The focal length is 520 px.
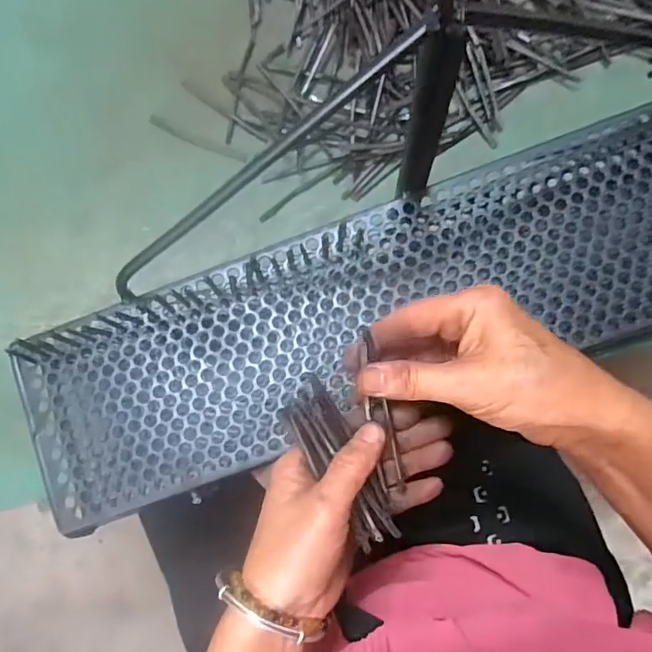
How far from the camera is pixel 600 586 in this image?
37.1 cm

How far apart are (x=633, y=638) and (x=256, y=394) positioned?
0.25m

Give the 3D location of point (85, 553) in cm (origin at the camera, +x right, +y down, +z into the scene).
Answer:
(-49.4, 46.9, 99.2)

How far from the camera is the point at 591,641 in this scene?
0.24 m

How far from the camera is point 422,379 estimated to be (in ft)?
0.89

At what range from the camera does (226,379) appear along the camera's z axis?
0.35 meters

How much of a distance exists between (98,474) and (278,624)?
169 millimetres

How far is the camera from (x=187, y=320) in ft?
1.20

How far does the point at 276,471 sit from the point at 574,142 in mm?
300

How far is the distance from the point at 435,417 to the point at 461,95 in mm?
307

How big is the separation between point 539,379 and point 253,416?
7.19 inches

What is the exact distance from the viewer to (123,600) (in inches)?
38.59

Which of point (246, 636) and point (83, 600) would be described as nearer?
point (246, 636)

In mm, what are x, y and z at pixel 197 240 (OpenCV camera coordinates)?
(-110, -68, 454)

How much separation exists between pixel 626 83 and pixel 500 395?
0.37 metres

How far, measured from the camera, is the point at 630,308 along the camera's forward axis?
1.165 ft

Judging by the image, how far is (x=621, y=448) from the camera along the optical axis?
255 mm

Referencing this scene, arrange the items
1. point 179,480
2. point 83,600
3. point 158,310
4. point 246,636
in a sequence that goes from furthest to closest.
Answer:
point 83,600
point 158,310
point 179,480
point 246,636

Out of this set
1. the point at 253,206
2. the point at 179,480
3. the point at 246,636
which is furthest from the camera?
the point at 253,206

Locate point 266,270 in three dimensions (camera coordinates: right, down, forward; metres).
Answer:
(-0.042, -0.035, 0.369)

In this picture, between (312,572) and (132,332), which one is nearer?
(312,572)

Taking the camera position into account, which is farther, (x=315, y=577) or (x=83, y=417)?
(x=83, y=417)

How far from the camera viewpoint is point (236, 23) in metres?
0.51
